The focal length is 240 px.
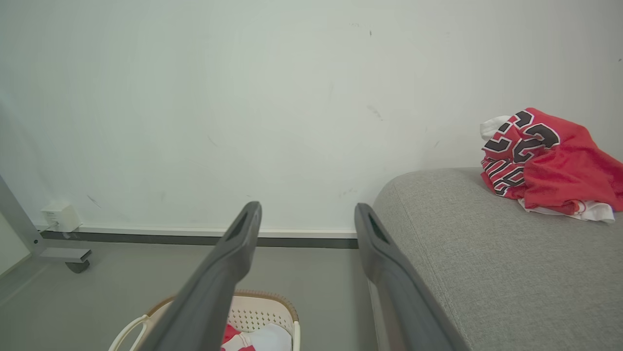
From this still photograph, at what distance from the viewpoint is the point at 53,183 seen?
75.2 centimetres

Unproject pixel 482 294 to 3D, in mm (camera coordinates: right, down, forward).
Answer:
(176, 102, 236)

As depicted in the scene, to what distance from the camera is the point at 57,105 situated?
616 millimetres

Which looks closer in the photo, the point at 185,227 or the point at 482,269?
the point at 482,269

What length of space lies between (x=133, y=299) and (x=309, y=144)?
653 mm

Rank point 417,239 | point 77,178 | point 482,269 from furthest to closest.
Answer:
point 77,178 > point 417,239 > point 482,269

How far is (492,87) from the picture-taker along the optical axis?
0.517 metres

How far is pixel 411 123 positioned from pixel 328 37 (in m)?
0.273

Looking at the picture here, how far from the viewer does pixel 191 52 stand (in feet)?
1.749

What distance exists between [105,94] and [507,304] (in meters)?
0.898

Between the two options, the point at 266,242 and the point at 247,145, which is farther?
the point at 266,242

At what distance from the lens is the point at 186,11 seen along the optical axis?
494 mm

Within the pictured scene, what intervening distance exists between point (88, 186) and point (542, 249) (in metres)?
1.108

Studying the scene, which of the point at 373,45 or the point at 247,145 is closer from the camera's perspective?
the point at 373,45

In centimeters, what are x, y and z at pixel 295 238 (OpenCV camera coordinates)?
(-5.3, 14.4, 77.5)

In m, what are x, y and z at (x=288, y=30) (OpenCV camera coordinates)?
(-0.048, -0.351, 0.499)

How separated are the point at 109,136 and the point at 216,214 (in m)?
0.370

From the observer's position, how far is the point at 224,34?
511 millimetres

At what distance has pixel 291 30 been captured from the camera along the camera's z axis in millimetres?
498

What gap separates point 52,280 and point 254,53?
92.7cm

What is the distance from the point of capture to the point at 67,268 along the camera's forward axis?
744mm

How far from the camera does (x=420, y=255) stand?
0.315 meters

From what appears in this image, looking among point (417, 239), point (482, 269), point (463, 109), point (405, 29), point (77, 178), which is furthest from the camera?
point (77, 178)
